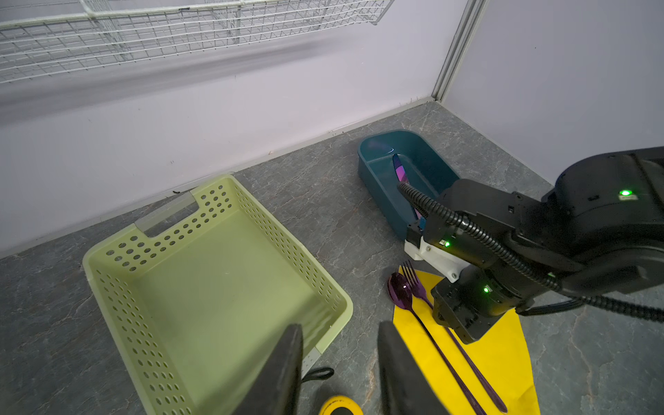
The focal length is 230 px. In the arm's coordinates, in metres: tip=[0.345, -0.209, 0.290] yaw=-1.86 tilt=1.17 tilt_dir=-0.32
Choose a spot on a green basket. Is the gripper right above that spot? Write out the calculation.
Green basket: pixel (201, 291)
Spot straight below the gripper: (320, 392)
Offset right in the picture: about -0.187 m
Offset up in the picture: about 0.117 m
Picture right, in the arm's axes = (cos(yaw), sin(yaw)) = (cos(-1.86), sin(-1.86)) = (-0.285, -0.958)
Picture up, in the arm's axes = (-sin(yaw), cos(yaw)) = (0.958, -0.285)
Move = offset right * picture right + offset up * picture up = -0.187 * (-0.285, -0.958) + 0.117 * (0.958, -0.285) = (0.165, 0.146) m
Target = tip + move = (0.345, -0.209) + (0.165, 0.146) = (0.510, -0.063) m
Length of the move = sqrt(0.165^2 + 0.146^2) = 0.220 m
Lined up (within 0.02 m)? 0.220 >= 0.02, so no
